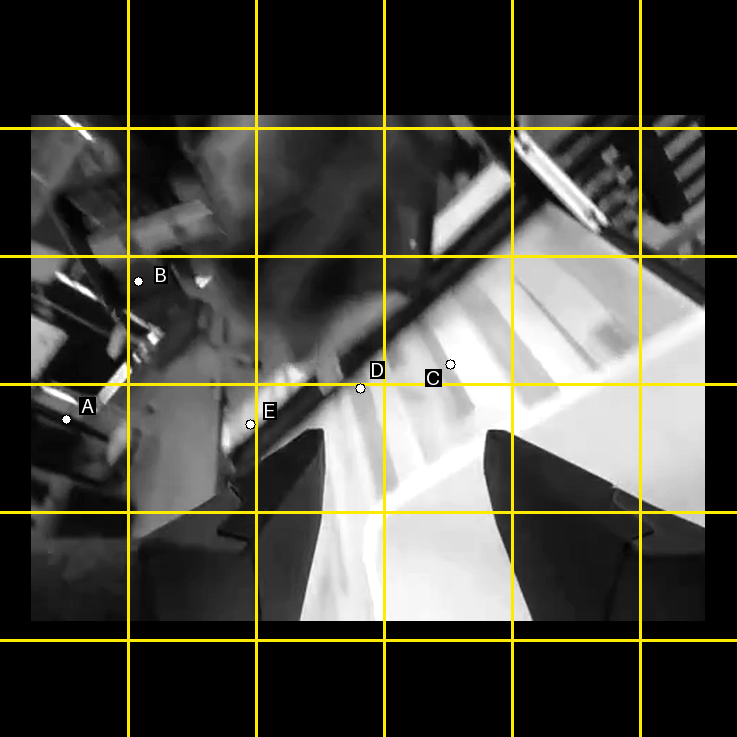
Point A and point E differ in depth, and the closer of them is point E.
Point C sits 23.9 inches from the camera.
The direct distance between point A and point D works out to 168.9 inches.
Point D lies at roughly 28.6 inches from the camera.
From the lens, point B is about 8.0 inches away.
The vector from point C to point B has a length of 18.0 inches.
